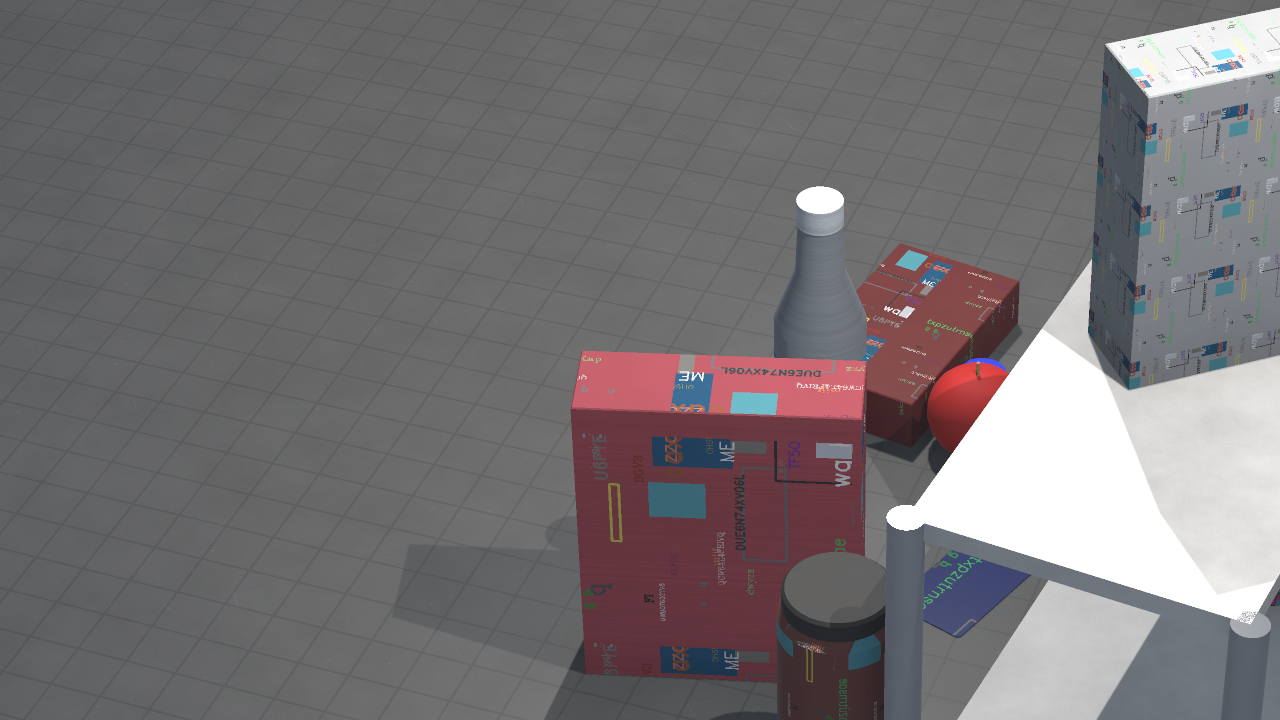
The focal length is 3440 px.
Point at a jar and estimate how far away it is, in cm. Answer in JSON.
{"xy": [831, 639], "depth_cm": 196.9}
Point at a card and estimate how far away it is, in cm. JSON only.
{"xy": [965, 591], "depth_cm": 221.0}
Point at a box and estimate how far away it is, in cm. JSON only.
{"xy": [926, 332], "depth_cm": 236.7}
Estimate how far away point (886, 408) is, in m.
2.320
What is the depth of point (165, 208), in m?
2.583
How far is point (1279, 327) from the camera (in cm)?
199.7
